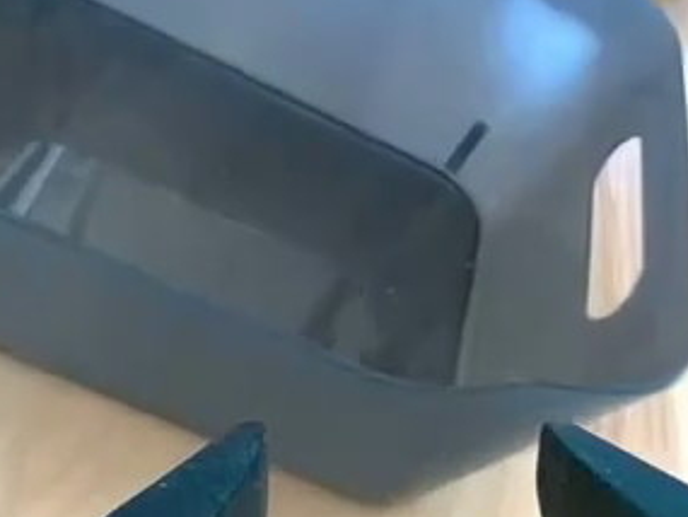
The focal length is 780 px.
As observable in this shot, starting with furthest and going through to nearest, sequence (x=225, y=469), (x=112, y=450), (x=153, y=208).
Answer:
1. (x=153, y=208)
2. (x=112, y=450)
3. (x=225, y=469)

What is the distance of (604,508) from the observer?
0.274ft

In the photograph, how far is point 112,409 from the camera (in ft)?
0.599

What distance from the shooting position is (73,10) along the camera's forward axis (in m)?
0.245

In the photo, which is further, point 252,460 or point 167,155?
point 167,155

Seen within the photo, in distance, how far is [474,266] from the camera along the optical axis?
248 mm

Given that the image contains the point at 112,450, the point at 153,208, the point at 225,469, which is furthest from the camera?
the point at 153,208

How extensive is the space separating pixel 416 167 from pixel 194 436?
12.1 cm

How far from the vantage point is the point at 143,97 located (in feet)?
0.780

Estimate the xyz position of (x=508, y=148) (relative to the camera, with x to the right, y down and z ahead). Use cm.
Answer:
(5.0, -3.3, 24.3)

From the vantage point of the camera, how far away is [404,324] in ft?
0.749

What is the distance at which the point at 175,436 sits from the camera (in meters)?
0.184

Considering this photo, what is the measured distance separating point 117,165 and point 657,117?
14.4 centimetres

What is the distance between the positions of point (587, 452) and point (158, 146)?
17.1 cm

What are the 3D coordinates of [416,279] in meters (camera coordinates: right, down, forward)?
(0.022, 0.007, 0.238)

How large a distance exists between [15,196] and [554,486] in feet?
0.533

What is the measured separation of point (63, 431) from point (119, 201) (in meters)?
0.069

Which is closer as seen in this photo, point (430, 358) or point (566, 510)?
point (566, 510)

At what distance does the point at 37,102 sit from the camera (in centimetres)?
22.2

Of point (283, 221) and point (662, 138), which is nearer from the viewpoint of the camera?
point (662, 138)

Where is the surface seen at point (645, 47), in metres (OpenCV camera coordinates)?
(0.077, -0.054, 0.206)

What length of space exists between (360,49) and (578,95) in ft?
0.211

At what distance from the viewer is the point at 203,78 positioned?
25.0 centimetres
